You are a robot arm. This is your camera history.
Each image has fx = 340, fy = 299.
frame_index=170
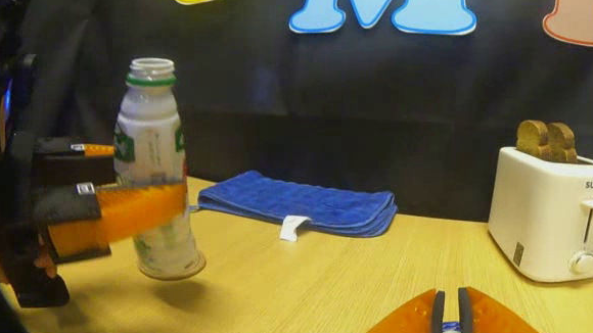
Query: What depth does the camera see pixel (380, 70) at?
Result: 54.3 cm
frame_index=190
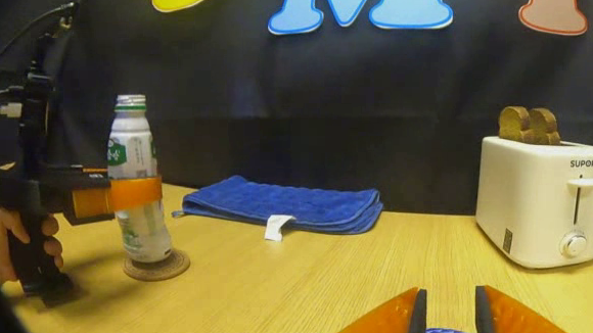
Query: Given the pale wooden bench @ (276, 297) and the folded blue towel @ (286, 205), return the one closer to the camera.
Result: The pale wooden bench
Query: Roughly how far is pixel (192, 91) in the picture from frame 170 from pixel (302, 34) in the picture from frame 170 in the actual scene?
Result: 30.2 cm
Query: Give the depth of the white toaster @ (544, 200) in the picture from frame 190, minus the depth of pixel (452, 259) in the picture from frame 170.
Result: -11.1 cm
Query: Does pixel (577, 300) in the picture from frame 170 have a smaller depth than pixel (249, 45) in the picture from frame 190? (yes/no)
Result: Yes
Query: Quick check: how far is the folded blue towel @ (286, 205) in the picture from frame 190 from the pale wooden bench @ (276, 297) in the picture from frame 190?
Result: 26.8 cm
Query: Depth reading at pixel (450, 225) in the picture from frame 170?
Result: 49.4 cm
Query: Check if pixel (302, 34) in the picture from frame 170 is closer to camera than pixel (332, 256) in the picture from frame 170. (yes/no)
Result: No
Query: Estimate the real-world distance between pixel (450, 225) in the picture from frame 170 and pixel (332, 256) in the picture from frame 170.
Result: 23.0 cm
